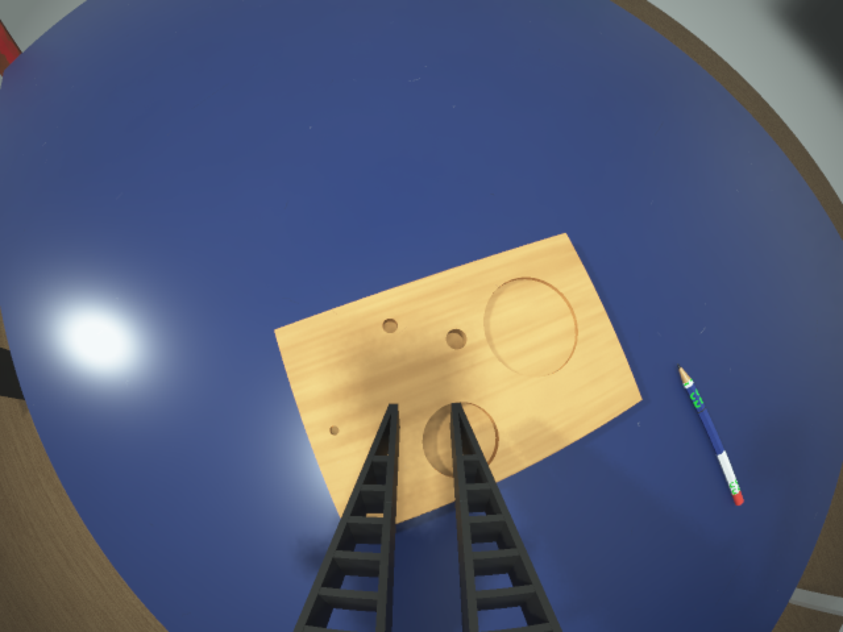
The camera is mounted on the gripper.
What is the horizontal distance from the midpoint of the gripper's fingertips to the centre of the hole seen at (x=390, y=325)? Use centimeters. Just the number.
4.5

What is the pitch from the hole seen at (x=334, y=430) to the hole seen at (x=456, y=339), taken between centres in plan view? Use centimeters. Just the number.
7.2

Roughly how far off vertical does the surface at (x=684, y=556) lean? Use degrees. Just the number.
90

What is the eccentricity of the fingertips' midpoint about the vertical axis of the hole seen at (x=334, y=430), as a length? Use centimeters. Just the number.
3.9

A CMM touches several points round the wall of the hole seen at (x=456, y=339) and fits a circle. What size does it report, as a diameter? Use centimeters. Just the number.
1.0

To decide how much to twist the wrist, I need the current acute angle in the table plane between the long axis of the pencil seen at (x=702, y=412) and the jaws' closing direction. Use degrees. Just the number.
58

